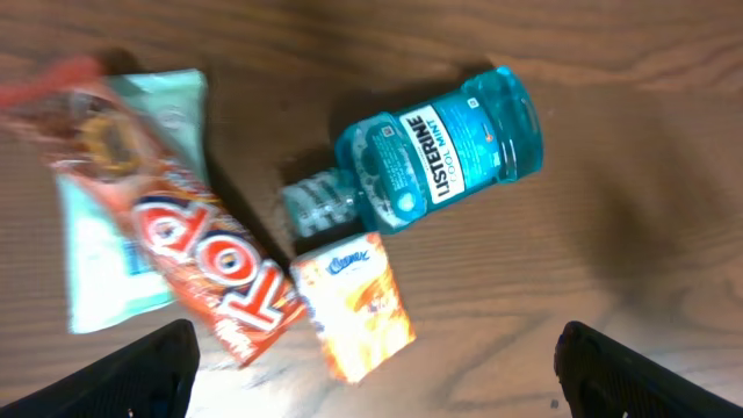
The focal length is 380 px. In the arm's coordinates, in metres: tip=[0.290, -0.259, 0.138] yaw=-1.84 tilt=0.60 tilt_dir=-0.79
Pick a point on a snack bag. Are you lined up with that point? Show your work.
Snack bag: at (341, 273)
Where the gripper would land, going straight down: (301, 281)
Error right in the picture ≈ 0.021 m
Error up in the picture ≈ 0.005 m
Picture right, in the arm's axes = (cos(yaw), sin(yaw)) = (cos(-1.84), sin(-1.84)) = (-0.266, -0.964)
Picture up, in the arm's axes = (-sin(yaw), cos(yaw)) = (0.964, -0.266)
Move = error right × picture right + error up × picture up = 0.021 × (-0.266, -0.964) + 0.005 × (0.964, -0.266) = (-0.001, -0.022) m
Goal = tip + move = (0.290, -0.259) + (-0.001, -0.022) = (0.289, -0.281) m
Length of the move = √((-0.001)² + (-0.022)²) = 0.022 m
Lined up (within 0.02 m)? 0.022 ≥ 0.02, so no
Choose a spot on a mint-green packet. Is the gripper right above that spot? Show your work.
Mint-green packet: at (117, 289)
Where the gripper would land, going straight down: (301, 281)
Error right in the picture ≈ -0.089 m
Error up in the picture ≈ -0.002 m
Picture right, in the arm's axes = (cos(yaw), sin(yaw)) = (cos(-1.84), sin(-1.84)) = (-0.266, -0.964)
Picture up, in the arm's axes = (-sin(yaw), cos(yaw)) = (0.964, -0.266)
Move = error right × picture right + error up × picture up = -0.089 × (-0.266, -0.964) + (-0.002) × (0.964, -0.266) = (0.022, 0.086) m
Goal = tip + move = (0.290, -0.259) + (0.022, 0.086) = (0.312, -0.173) m
Length of the move = √(0.022² + 0.086²) = 0.089 m
Lined up (within 0.02 m)? 0.089 ≥ 0.02, so no
